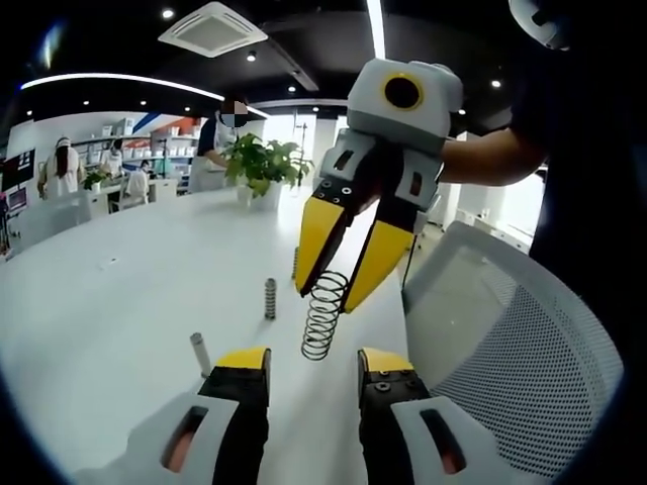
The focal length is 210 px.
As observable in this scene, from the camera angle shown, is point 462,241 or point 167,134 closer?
point 462,241

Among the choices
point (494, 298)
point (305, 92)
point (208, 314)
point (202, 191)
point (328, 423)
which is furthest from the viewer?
point (305, 92)

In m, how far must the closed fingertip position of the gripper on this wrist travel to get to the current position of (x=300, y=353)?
0.119

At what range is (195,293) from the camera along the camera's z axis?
0.286m

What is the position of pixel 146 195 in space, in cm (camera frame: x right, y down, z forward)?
(-222.7, -71.2, 201.7)

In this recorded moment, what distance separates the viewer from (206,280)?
12.78 inches

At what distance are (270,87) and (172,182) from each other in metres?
3.411

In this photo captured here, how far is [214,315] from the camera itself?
251 mm

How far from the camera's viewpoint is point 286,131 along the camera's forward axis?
203.08 inches

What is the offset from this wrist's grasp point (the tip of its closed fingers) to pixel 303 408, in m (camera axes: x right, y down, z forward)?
(-0.017, 0.081, 0.037)

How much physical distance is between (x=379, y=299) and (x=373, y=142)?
10.41 inches

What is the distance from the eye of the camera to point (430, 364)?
0.707 ft

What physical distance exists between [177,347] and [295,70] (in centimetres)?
472.7

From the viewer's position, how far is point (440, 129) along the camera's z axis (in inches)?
4.53

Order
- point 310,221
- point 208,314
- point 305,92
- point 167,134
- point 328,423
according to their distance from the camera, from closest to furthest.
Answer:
point 310,221
point 328,423
point 208,314
point 167,134
point 305,92

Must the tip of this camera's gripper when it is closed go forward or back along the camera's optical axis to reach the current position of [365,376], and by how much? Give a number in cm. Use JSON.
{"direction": "back", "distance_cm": 3.6}

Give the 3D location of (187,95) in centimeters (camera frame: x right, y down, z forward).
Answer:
(-326.0, -384.5, 347.3)

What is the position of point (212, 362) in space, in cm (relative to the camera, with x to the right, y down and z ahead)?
(-11.1, 11.6, 18.2)

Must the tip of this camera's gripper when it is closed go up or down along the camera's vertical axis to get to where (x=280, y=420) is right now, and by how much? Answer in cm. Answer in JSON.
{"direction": "down", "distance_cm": 8.5}

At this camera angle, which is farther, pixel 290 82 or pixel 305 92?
pixel 305 92

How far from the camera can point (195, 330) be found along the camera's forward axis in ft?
0.712

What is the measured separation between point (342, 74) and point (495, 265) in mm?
4756

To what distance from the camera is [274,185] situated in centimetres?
85.5

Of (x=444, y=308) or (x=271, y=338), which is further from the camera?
(x=444, y=308)

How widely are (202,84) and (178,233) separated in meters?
5.278

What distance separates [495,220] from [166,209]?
500.1 cm

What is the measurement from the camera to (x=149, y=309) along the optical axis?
0.224m
